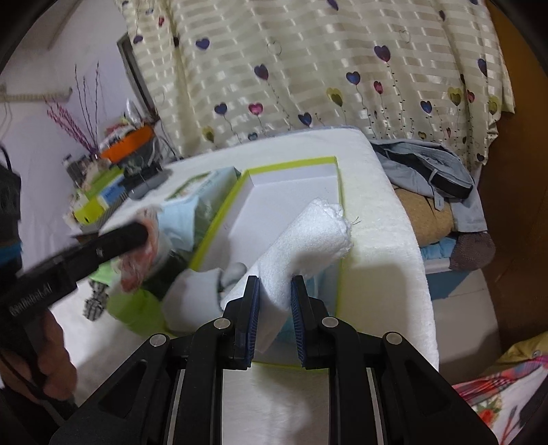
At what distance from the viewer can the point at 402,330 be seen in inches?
5.22

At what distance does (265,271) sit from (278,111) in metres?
0.713

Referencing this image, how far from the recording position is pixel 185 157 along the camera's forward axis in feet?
2.355

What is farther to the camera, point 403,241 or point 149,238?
point 403,241

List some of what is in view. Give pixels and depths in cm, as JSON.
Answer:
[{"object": "white sock", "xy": [195, 297], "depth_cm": 15.8}, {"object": "rolled white towel", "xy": [304, 239], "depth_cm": 11.7}]

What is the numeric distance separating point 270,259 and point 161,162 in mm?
1008

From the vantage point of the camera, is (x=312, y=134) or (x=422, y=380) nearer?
(x=422, y=380)

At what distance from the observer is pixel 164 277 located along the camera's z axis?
0.211m

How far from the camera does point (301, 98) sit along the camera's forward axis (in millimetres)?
579

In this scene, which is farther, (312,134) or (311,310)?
(312,134)

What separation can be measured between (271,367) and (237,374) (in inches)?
1.25

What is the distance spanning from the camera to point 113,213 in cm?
60.2

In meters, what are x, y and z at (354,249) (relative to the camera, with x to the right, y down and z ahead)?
(0.085, 0.021, 0.208)

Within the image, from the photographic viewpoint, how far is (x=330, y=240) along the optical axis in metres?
0.115

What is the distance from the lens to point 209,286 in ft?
0.540

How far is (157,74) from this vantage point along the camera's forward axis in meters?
0.511

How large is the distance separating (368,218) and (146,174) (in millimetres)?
609

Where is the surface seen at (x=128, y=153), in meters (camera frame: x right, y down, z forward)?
(-0.640, -0.340, 0.735)
